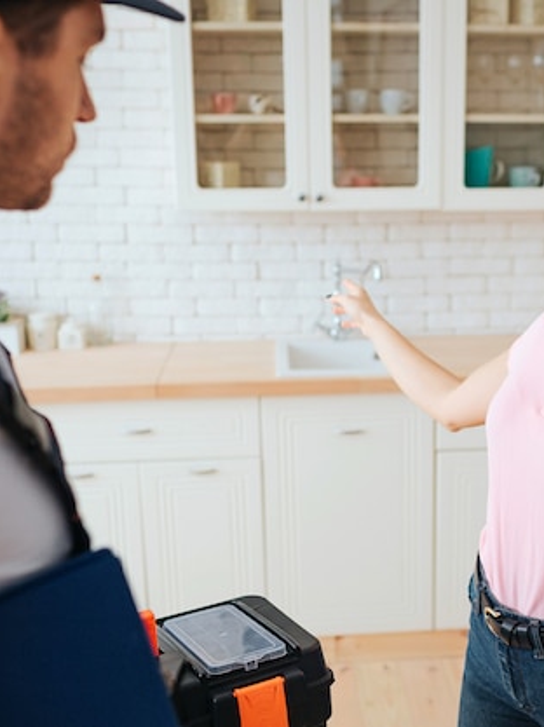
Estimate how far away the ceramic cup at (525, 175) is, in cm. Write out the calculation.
Endpoints: (508, 176), (542, 176)
True span ≈ 11.2 cm
Span in the image = 542 - 508 = 34 px
Focal length ≈ 910 px
Depth = focal length * true span / span in the image = 910 * 11.2 / 34 = 299.8 cm
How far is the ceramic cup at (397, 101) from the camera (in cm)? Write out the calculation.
Endpoints: (378, 102), (416, 102)
True span ≈ 11.9 cm
Span in the image = 416 - 378 = 38 px
Depth = focal length * true span / span in the image = 910 * 11.9 / 38 = 285.0 cm
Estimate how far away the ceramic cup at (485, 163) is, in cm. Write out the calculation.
Endpoints: (485, 145), (485, 187)
True span ≈ 13.6 cm
Span in the image = 187 - 145 = 42 px
Depth = focal length * true span / span in the image = 910 * 13.6 / 42 = 294.7 cm
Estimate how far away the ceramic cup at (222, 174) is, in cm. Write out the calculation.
Endpoints: (199, 174), (241, 174)
True span ≈ 13.1 cm
Span in the image = 241 - 199 = 42 px
Depth = focal length * true span / span in the image = 910 * 13.1 / 42 = 283.8 cm
